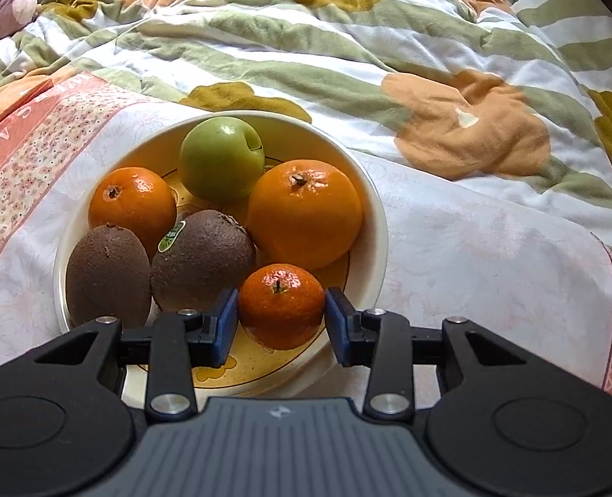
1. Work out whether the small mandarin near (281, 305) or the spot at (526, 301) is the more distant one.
the spot at (526, 301)
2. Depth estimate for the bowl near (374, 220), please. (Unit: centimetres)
19.5 centimetres
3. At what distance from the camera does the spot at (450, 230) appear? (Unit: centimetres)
22.9 centimetres
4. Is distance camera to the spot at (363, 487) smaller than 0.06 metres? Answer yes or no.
yes
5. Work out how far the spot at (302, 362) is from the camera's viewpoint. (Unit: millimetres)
162 millimetres
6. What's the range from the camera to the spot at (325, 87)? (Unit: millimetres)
555 millimetres
